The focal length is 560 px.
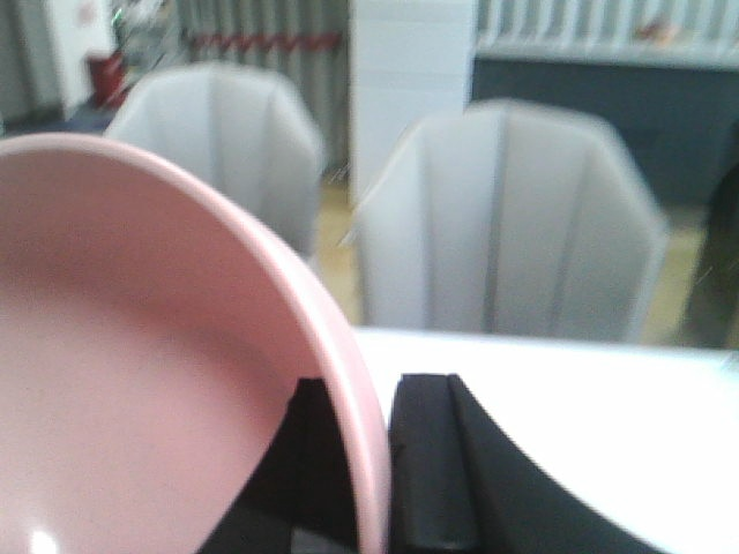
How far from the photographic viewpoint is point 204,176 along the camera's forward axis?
1.41 m

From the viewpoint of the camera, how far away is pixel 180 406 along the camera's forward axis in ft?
0.50

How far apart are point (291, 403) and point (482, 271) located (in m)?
0.95

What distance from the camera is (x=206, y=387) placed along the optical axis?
151 mm

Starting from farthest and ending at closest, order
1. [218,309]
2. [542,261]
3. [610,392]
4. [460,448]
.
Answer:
1. [542,261]
2. [610,392]
3. [218,309]
4. [460,448]

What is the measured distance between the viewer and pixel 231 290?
5.38 inches

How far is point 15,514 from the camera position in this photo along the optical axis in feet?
0.47

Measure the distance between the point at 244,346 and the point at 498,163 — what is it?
92.1cm

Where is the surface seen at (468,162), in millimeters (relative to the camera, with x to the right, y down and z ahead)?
(166, -182, 1001)

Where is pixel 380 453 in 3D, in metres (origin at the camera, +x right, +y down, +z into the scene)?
(0.001, 0.030, 0.090)

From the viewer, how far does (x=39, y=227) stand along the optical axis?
0.13 meters

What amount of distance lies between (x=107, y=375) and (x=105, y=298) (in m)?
0.02

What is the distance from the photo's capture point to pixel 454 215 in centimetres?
100.2

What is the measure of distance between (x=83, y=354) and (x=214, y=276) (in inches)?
1.78

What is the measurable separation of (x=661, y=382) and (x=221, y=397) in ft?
1.68

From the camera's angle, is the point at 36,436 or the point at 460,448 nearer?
the point at 460,448

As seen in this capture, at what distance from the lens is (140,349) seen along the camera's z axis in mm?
151

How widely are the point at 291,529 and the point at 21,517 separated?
4.41 inches

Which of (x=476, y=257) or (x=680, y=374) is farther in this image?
(x=476, y=257)

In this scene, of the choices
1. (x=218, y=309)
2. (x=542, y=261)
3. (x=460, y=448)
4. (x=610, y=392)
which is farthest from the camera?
(x=542, y=261)

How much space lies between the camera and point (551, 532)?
0.07 meters

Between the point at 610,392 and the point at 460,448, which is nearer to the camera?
the point at 460,448

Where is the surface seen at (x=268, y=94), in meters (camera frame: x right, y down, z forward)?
(-0.259, -0.418, 1.389)
